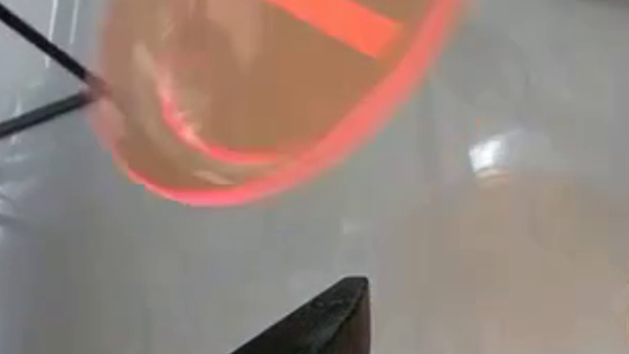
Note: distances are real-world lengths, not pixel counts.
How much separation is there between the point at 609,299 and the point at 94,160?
338 millimetres

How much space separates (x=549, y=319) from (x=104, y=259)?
0.267 metres

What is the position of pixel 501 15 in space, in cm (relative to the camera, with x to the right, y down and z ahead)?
(10.4, -9.0, 36.3)

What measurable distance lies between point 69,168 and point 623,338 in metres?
0.366

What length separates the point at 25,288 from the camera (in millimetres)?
445

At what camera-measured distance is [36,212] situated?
47.4 cm

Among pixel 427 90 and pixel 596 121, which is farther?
pixel 427 90

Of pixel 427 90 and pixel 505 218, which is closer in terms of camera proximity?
pixel 505 218

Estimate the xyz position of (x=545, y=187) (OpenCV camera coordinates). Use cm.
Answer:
(11.0, 0.5, 30.6)

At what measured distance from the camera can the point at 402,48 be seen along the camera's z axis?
0.626ft

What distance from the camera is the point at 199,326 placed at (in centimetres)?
36.9

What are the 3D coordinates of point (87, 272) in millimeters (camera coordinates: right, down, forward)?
(-130, 57, 427)

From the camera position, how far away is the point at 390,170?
0.354 metres

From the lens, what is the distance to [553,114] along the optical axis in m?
0.320

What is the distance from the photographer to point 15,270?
0.458m

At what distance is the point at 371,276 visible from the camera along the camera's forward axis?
0.331 m

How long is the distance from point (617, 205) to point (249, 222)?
0.649ft

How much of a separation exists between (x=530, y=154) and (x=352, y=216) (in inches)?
3.84

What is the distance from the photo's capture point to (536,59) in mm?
340

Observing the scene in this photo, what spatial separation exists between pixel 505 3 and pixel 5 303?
1.147ft
